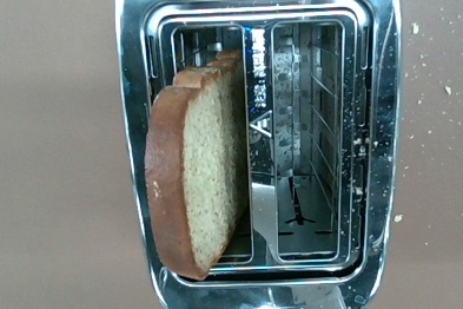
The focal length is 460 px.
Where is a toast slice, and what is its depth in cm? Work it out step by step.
Location: (194, 163)
Edge pixels: (193, 67), (199, 278)
Apparent size = √((199 − 193)² + (278 − 67)²) = 211 px
Physical size ≈ 10.9 cm
Distance = focal length × physical size / apparent size = 460 × 10.9 / 211 = 23.8 cm
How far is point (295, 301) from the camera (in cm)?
28.5
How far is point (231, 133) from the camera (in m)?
0.255
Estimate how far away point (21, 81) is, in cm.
42.5
